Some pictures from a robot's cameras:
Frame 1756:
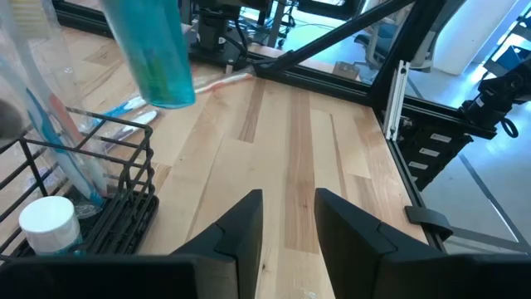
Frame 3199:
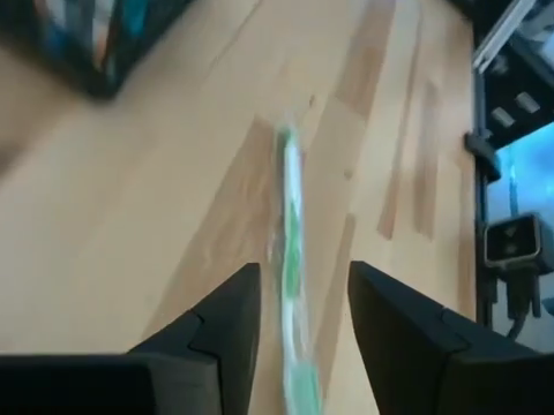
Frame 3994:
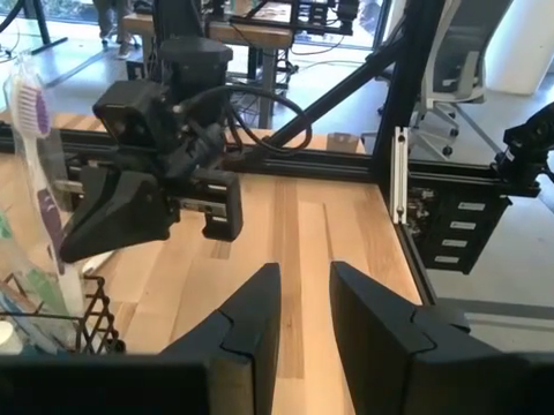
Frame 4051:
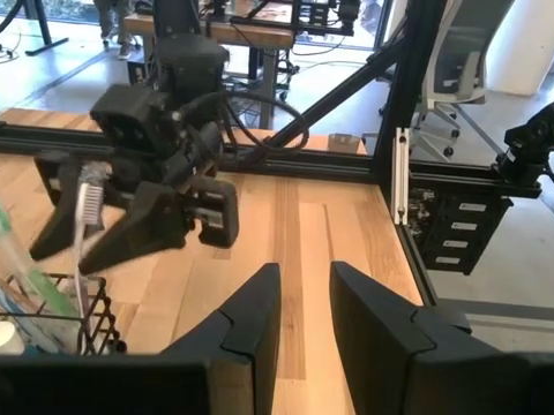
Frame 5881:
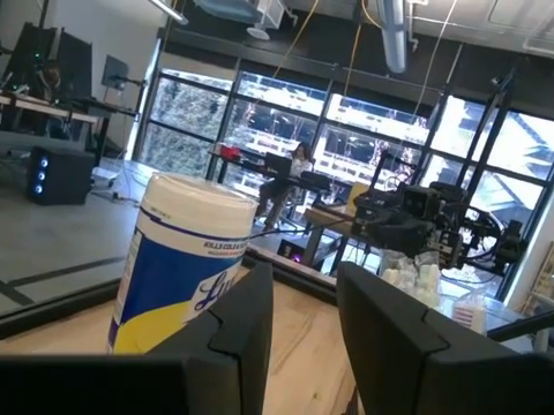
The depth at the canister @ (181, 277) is 32 cm.
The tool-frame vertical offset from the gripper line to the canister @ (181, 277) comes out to 11 cm down.
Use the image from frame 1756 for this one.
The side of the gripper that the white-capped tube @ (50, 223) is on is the left.
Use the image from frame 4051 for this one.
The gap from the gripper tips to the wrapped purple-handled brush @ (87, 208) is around 23 cm.
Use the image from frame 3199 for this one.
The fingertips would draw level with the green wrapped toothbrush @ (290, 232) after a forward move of 12 cm.
